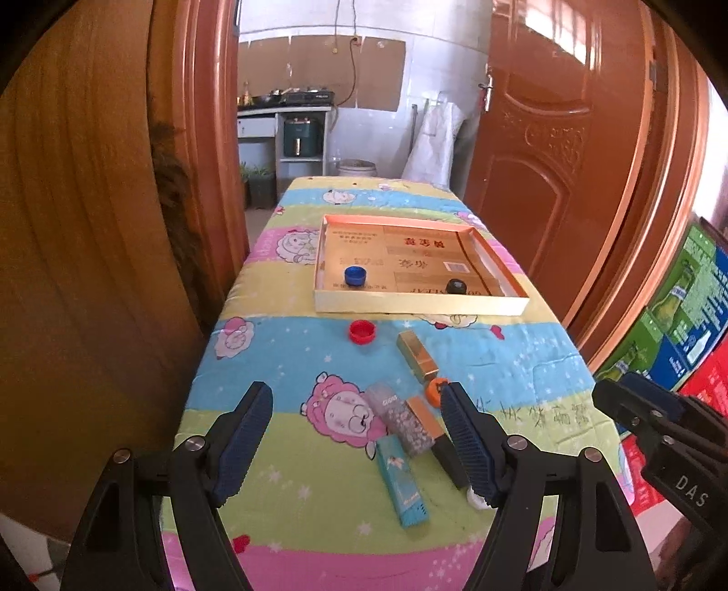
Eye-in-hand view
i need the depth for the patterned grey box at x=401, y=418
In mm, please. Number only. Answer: 227
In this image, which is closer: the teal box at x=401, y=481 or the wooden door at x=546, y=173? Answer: teal box
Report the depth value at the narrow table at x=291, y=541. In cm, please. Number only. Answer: 15.3
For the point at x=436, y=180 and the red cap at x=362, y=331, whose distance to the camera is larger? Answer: point at x=436, y=180
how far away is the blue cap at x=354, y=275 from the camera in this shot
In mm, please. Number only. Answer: 379
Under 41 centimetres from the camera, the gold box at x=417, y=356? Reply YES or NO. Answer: YES
